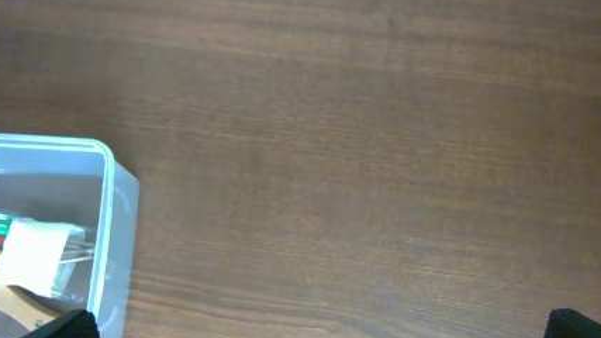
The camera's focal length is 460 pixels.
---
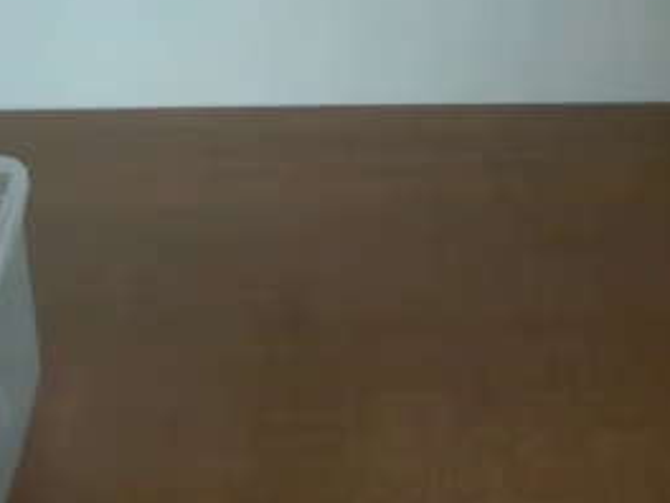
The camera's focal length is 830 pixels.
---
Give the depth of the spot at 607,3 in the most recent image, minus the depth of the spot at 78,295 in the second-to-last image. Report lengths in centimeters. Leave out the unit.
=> 15.0
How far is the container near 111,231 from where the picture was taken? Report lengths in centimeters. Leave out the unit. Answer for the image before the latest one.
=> 37.9
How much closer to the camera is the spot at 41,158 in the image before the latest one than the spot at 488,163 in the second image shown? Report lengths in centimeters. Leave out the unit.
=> 12.7
